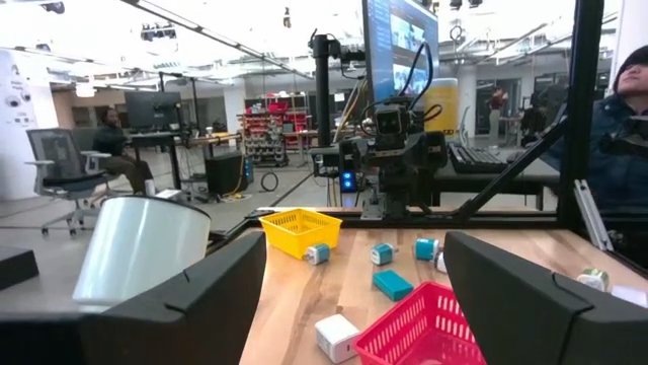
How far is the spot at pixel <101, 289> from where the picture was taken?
about 0.274 m
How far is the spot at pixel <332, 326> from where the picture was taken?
about 0.375 m
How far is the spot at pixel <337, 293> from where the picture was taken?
about 0.498 m
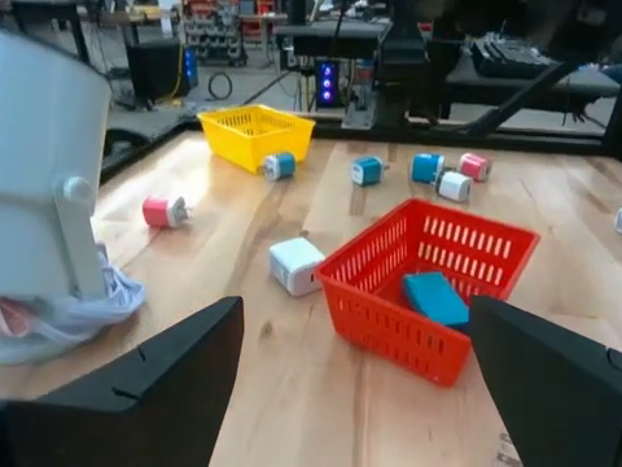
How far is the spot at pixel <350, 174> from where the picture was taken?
about 0.582 m
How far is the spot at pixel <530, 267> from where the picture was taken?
about 0.385 m
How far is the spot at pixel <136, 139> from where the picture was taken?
about 0.633 m
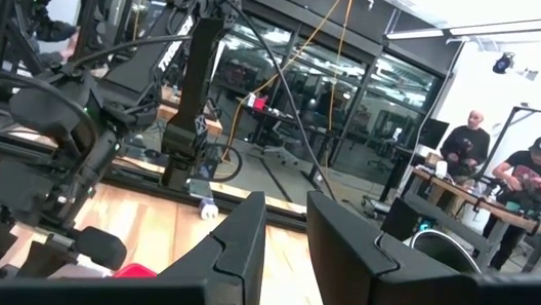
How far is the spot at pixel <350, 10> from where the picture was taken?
about 4.544 m
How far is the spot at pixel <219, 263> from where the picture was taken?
about 0.063 m
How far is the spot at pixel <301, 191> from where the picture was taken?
about 3.793 m
